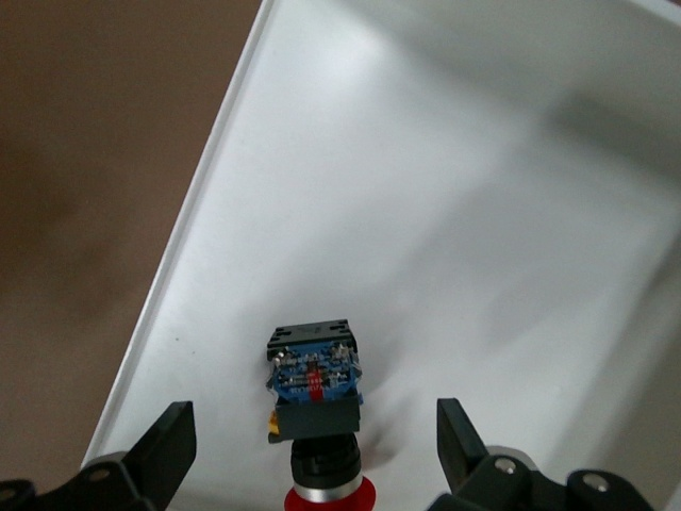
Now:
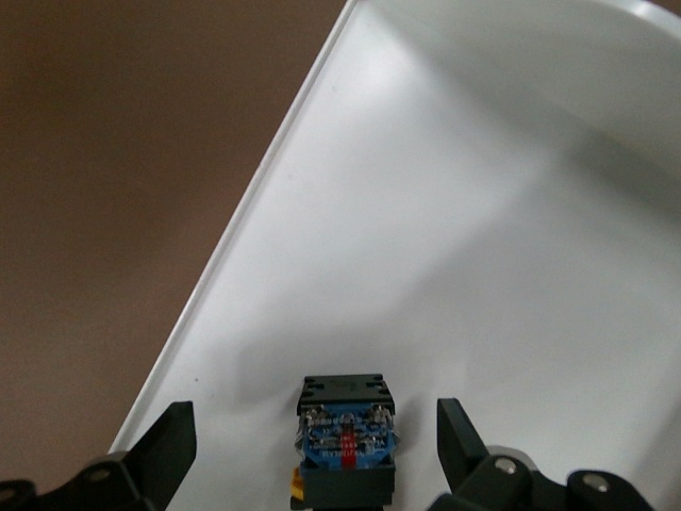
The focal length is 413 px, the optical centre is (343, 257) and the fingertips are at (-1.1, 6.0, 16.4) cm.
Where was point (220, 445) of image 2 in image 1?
[205, 395]
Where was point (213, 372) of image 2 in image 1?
[191, 331]
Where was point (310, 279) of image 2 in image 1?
[272, 237]
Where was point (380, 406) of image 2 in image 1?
[341, 343]
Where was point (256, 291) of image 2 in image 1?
[223, 252]
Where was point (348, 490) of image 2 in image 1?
[318, 421]
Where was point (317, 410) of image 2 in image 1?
[283, 352]
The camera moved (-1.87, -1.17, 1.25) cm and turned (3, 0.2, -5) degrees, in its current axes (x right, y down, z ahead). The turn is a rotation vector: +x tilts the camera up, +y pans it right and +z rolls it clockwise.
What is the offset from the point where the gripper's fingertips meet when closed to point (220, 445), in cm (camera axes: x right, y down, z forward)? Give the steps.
In image 1: (205, 395)
Lens distortion: small
With the camera's turn undone = (205, 395) rotated by (-3, -0.2, 5) degrees = (188, 407)
Shift in y = 407 - 445 = -38 px
Pixels from centre = 407 - 257 = 150 px
Depth = (focal length * move down - pixels from centre * move ahead) / shift = (413 * (-1.17) - 150 * 1.25) / (-38) = (-483.21 - 187.5) / (-38) = -670.71 / (-38) = 17.7 cm
Right of the camera = (x - centre x) * depth / focal length = (220 - 343) * 17.7 / 413 = -5.3 cm
Down from the camera = (y - centre y) * depth / focal length = (445 - 257) * 17.7 / 413 = 8.1 cm
From the fingertips = (right, down, depth) - fingertips = (-5.3, 8.1, 17.7) - (-1.1, 6.0, 16.4) = (-4.2, 2.1, 1.3) cm
If I closed now, would that point be between the fingertips? no
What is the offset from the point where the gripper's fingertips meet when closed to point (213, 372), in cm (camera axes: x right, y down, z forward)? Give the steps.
In image 1: (191, 331)
Lens distortion: small
With the camera's turn undone = (191, 331) rotated by (-3, -0.2, 5) degrees = (181, 340)
Shift in x = 181 - 213 = -32 px
Pixels from centre = 181 - 343 = -162 px
Depth = (focal length * move right - pixels from centre * move ahead) / shift = (413 * (-1.87) - (-162) * 1.25) / (-32) = (-772.31 - (-202.5)) / (-32) = -569.81 / (-32) = 17.8 cm
Right of the camera = (x - centre x) * depth / focal length = (213 - 343) * 17.8 / 413 = -5.6 cm
Down from the camera = (y - centre y) * depth / focal length = (372 - 257) * 17.8 / 413 = 5.0 cm
From the fingertips = (right, down, depth) - fingertips = (-5.6, 5.0, 17.8) - (-1.1, 6.0, 16.4) = (-4.5, -1.0, 1.4) cm
If I closed now, would that point be between the fingertips? no
